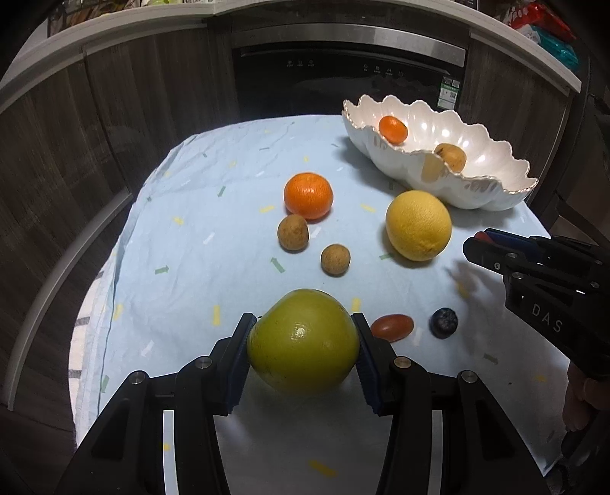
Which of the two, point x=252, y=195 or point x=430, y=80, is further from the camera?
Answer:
Point x=430, y=80.
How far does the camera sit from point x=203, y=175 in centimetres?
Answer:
26.4 centimetres.
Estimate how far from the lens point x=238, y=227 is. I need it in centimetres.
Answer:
20.6 centimetres.
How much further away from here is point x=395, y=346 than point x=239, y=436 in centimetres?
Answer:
3.5 centimetres.
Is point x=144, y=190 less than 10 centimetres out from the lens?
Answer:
No.
